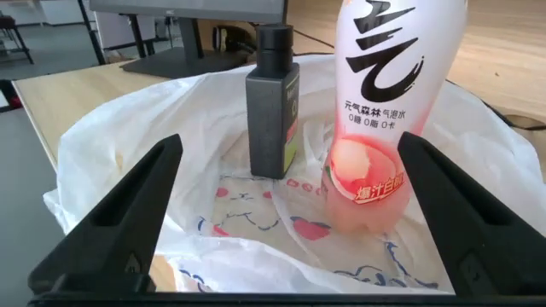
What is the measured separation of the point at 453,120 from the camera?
0.739ft

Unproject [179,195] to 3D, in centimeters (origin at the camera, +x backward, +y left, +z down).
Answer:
(-26.1, 8.7, 4.0)

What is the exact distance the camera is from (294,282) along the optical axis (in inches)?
6.07

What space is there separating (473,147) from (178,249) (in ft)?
0.726

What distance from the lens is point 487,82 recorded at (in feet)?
1.280

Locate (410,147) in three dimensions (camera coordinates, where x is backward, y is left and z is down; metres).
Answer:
(-0.114, -0.057, -0.003)

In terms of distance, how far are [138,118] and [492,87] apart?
1.505ft

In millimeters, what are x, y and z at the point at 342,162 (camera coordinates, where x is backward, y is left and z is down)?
(-194, -49, 6)

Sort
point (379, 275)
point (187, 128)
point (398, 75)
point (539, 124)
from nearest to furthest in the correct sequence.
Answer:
1. point (398, 75)
2. point (379, 275)
3. point (187, 128)
4. point (539, 124)

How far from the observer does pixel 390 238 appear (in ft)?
0.721

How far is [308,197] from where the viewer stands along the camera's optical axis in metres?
0.275

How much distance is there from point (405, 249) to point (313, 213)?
0.262 feet

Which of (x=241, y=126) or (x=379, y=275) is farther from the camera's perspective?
(x=241, y=126)

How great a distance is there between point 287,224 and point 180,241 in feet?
0.330

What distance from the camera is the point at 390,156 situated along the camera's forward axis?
17.9 centimetres

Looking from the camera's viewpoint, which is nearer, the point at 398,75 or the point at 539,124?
the point at 398,75

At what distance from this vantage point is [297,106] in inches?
10.74

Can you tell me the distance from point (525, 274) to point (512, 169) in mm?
152

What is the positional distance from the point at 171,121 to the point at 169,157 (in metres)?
0.174

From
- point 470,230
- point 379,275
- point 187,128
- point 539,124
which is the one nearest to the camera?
point 470,230

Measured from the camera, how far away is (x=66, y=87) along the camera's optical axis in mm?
521

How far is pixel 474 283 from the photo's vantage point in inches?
2.97

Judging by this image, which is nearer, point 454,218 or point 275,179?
point 454,218
